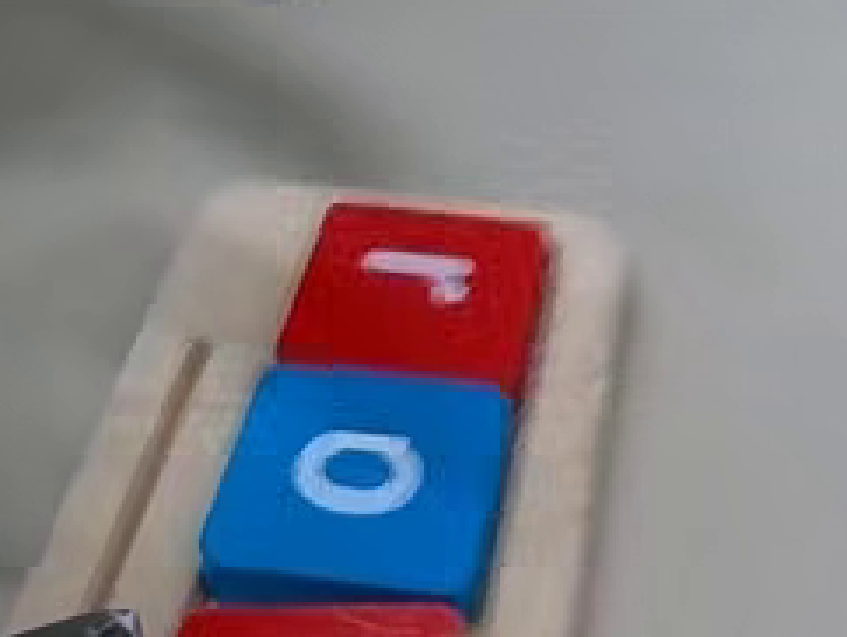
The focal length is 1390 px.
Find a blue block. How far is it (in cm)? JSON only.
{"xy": [365, 484], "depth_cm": 15.9}
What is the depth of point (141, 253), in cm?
19.7
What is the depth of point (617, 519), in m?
0.167
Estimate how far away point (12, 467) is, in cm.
17.2
